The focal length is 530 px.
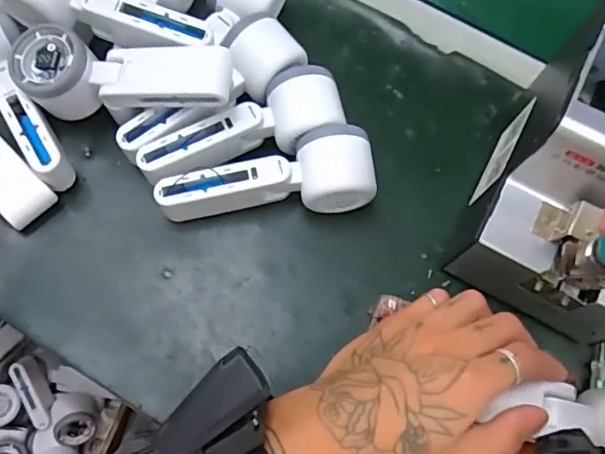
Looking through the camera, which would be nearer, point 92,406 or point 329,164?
point 329,164

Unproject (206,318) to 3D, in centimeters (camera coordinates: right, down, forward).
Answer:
(-7.4, 7.1, 40.6)

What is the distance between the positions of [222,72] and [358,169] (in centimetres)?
12.5

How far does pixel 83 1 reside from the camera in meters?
0.395

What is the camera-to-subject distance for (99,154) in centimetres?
44.2

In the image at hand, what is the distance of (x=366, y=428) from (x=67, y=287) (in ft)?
0.826

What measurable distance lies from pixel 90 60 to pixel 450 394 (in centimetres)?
34.5

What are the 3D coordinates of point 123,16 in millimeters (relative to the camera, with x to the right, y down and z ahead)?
(-131, -154, 384)

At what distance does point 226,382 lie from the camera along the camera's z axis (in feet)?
0.953

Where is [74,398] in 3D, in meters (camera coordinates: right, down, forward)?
(-0.339, 0.256, 0.777)

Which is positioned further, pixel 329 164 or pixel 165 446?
pixel 329 164

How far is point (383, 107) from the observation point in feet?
1.559

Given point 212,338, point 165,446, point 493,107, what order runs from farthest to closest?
point 493,107 > point 212,338 > point 165,446

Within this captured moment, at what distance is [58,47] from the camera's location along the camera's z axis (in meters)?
0.393

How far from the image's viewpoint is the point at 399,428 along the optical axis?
29.8 cm

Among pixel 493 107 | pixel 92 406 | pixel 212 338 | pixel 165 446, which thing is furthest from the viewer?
pixel 92 406

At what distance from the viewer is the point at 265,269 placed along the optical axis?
0.419 meters

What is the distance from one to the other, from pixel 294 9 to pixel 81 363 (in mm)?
358

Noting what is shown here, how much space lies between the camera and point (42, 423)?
2.496 feet

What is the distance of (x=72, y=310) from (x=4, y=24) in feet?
0.760

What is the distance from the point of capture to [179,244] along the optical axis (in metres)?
0.425

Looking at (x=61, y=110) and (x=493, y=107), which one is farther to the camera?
(x=493, y=107)

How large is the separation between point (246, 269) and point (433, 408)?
182 millimetres
